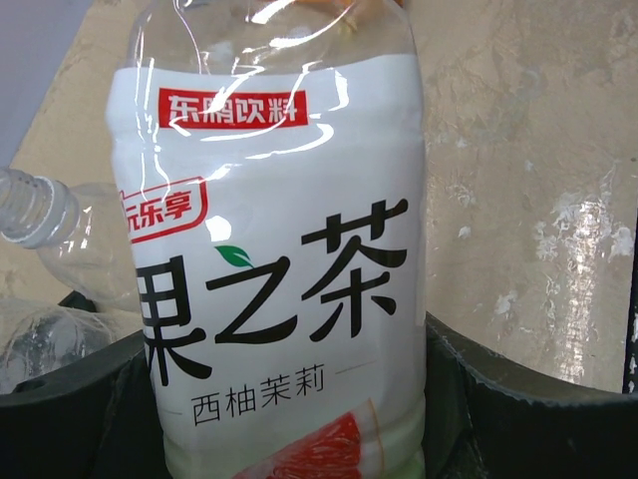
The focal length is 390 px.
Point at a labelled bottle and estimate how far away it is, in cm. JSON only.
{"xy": [264, 119], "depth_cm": 7.0}
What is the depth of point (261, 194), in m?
0.071
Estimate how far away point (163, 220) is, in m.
0.072
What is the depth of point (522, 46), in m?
0.325
